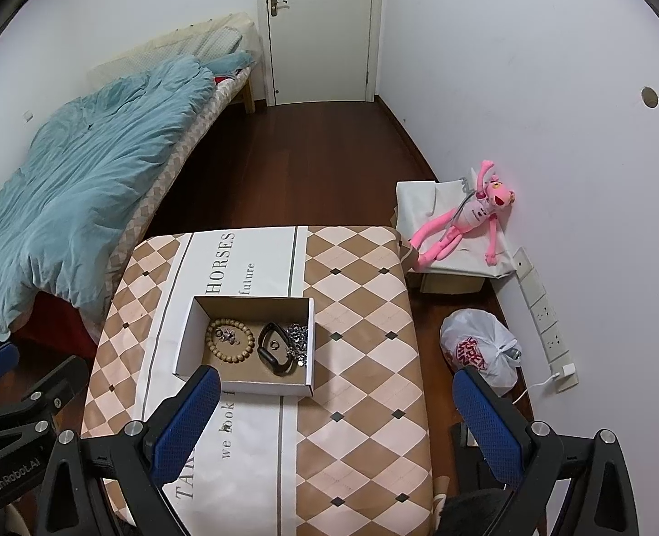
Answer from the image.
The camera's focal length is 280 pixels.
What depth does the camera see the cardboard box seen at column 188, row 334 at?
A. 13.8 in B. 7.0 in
A

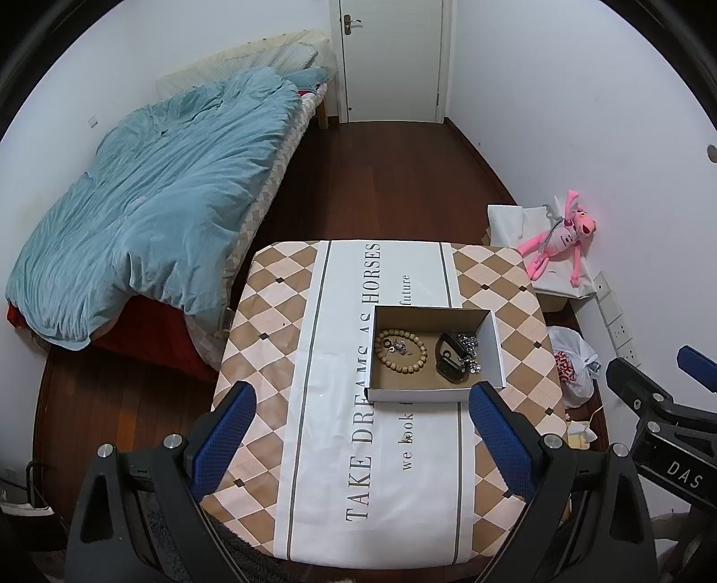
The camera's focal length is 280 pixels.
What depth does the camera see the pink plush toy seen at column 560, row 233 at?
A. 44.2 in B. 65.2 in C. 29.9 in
C

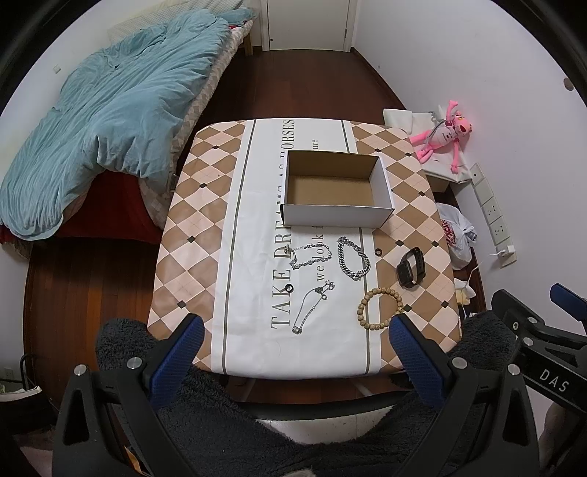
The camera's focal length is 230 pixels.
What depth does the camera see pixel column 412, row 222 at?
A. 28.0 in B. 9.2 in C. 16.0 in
C

